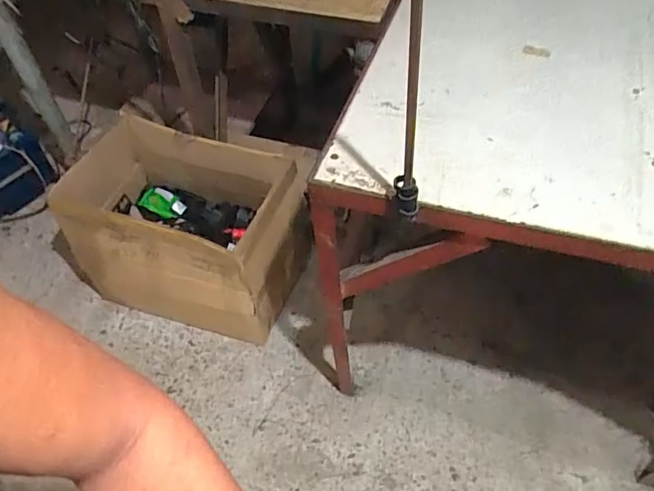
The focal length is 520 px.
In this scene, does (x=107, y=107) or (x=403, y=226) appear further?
(x=107, y=107)

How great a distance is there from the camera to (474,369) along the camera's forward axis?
51.69 inches

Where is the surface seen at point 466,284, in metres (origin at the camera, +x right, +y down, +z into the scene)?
(0.381, 0.107, 1.406)

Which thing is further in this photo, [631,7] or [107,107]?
[107,107]

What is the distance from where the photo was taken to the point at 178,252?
48.43 inches

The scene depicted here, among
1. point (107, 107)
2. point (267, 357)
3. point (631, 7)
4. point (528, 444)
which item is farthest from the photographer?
point (107, 107)

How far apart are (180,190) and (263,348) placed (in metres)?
0.54

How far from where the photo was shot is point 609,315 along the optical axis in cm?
134.1

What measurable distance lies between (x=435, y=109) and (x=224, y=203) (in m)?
0.87

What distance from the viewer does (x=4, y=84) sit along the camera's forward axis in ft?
7.74

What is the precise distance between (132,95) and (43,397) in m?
1.80

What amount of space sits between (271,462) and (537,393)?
0.67m

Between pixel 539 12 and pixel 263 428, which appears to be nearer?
pixel 539 12

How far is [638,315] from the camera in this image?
1.31 metres

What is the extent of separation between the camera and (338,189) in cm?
74.2

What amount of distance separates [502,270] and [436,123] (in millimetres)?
693

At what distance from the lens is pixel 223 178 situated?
1.41 m

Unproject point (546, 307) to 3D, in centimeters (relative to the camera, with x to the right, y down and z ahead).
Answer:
(58.6, 16.6, 137.8)

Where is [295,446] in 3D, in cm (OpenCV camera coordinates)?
(-7.7, 48.7, 124.8)

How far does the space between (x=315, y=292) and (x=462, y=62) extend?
803 mm

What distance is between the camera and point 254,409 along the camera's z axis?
1.31 meters

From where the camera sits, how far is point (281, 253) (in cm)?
160.0

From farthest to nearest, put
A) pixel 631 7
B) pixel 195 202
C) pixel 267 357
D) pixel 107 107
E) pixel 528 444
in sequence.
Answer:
pixel 107 107 > pixel 195 202 > pixel 267 357 > pixel 528 444 > pixel 631 7
